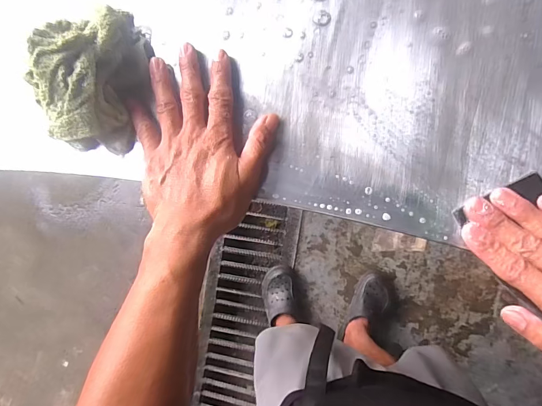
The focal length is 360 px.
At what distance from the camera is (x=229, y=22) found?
0.344 meters

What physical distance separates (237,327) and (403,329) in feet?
1.922

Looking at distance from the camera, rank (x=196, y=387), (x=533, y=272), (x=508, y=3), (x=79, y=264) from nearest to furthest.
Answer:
1. (x=533, y=272)
2. (x=508, y=3)
3. (x=196, y=387)
4. (x=79, y=264)

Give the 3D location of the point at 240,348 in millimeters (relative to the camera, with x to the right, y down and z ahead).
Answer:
(-114, 540, 1350)

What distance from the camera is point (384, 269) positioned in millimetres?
1201

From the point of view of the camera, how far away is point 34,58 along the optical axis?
304mm

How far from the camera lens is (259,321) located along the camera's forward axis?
1.382 metres

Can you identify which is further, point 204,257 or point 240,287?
point 240,287

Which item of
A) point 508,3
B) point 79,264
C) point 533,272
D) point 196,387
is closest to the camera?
point 533,272

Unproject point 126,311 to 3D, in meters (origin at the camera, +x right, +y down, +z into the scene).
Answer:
(-0.117, 0.088, 0.295)

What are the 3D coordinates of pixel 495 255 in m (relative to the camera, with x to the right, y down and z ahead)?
(0.177, 0.042, 0.285)

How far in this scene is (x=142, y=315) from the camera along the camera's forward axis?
286mm

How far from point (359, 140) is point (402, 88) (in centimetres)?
5.7

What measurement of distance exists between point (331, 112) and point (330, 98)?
12 millimetres

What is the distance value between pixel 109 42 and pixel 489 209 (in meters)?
0.358

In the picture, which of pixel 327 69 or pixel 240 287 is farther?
pixel 240 287

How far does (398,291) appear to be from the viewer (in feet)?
3.946

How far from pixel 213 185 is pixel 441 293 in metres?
1.108

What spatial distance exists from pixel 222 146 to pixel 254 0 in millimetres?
145

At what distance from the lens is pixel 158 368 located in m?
0.278

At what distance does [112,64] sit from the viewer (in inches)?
13.17

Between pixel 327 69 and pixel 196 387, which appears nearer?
pixel 327 69

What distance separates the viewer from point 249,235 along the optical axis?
1341 millimetres
